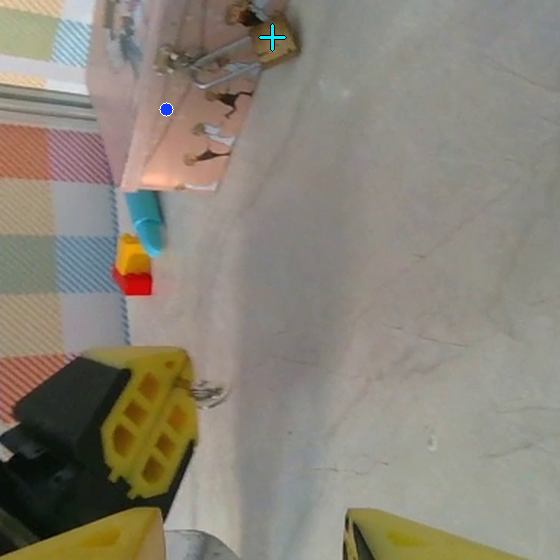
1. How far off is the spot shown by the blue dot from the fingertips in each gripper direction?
left by 59 millimeters, up by 28 millimeters, forward by 371 millimeters
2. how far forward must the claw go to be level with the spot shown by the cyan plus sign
around 346 millimeters
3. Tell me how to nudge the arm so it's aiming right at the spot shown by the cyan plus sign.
right by 16 millimeters, up by 75 millimeters
